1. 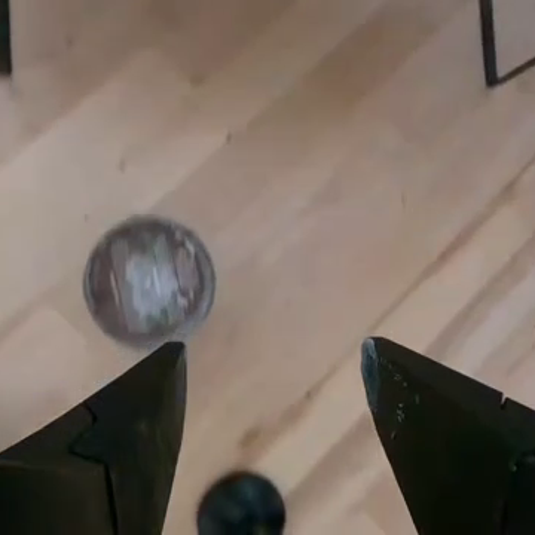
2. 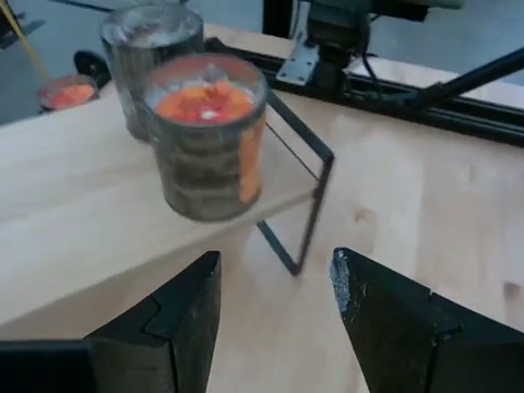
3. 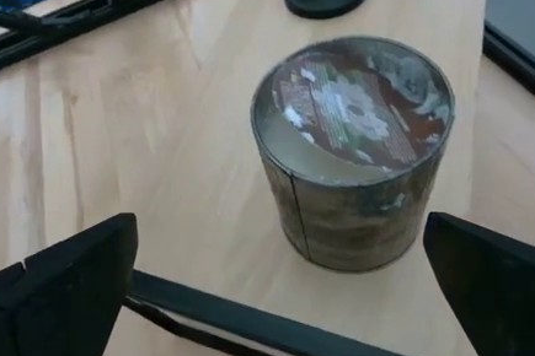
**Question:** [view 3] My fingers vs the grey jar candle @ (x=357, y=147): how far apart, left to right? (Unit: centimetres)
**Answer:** 3.1 centimeters right

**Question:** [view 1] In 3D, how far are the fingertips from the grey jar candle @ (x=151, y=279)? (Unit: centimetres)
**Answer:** 17.9 centimeters

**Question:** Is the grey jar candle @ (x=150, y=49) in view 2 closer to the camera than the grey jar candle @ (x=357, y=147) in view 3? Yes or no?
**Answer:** no

